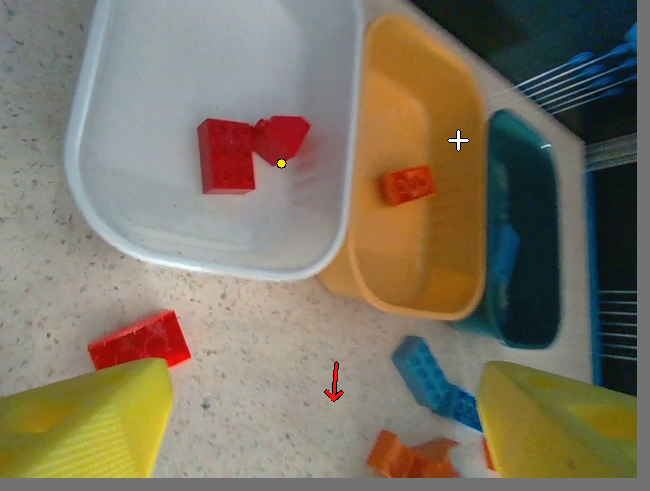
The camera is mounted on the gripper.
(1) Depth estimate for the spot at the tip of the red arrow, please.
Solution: 31.8 centimeters.
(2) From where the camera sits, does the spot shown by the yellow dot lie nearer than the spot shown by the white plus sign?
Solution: Yep.
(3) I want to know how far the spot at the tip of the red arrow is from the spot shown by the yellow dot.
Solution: 19.7 centimeters.
